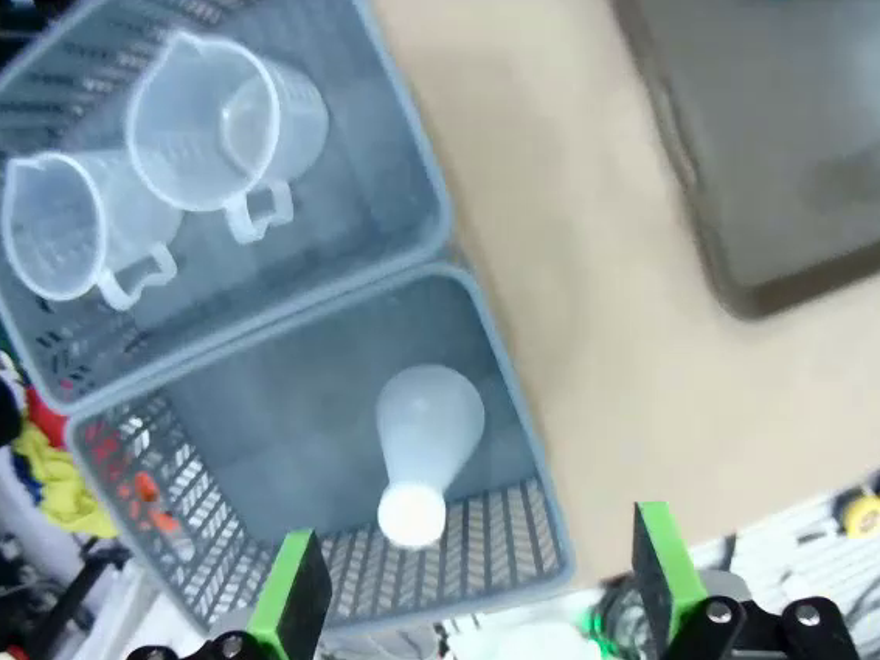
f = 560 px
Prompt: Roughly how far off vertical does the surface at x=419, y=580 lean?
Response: 2°

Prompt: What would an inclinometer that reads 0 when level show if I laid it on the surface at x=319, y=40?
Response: 1°

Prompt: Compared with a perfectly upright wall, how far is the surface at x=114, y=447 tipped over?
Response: 4°

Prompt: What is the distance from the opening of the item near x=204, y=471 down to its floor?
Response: 121 mm

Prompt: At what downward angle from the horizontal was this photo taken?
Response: 71°

